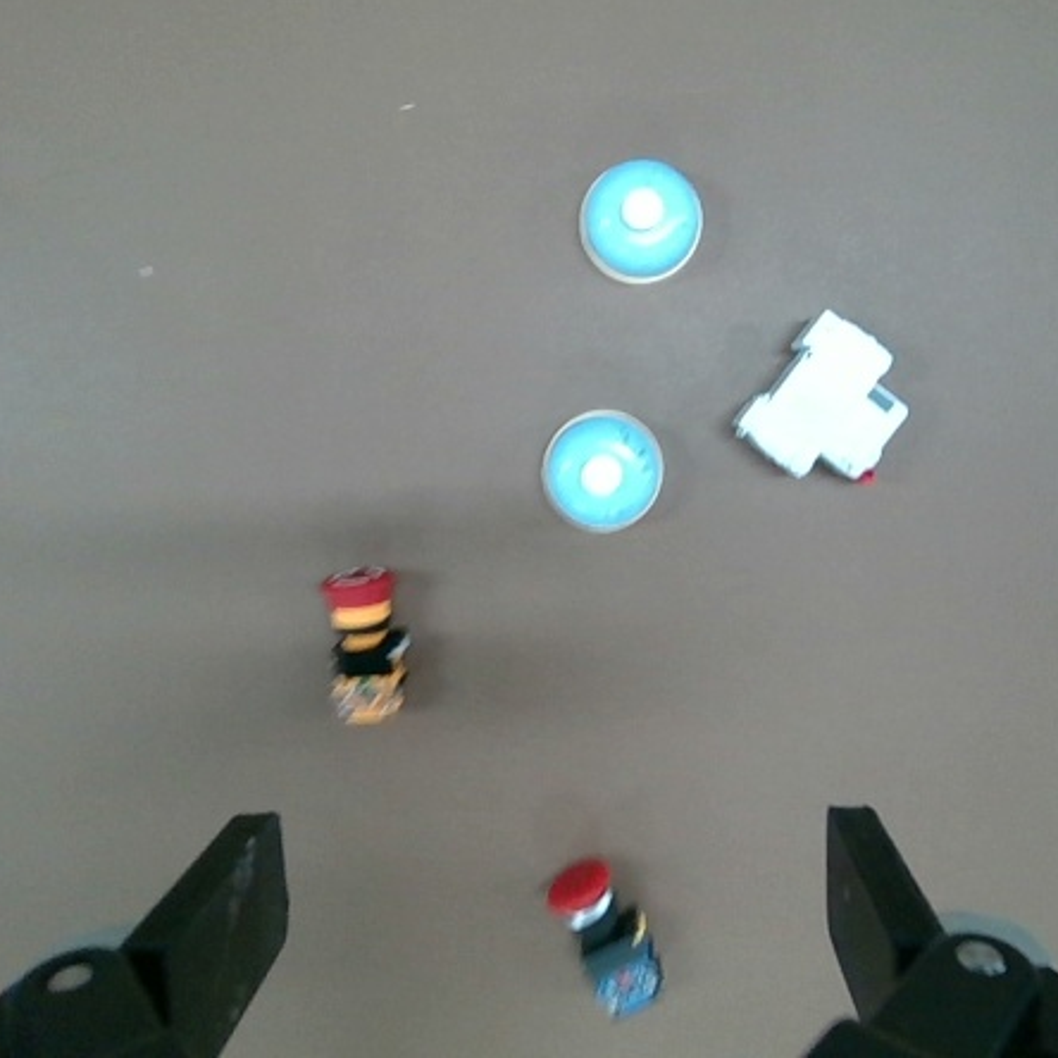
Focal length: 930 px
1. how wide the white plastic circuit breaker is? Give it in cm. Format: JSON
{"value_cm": 6.3}
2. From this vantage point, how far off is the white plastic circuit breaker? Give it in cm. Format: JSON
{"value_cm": 46.6}
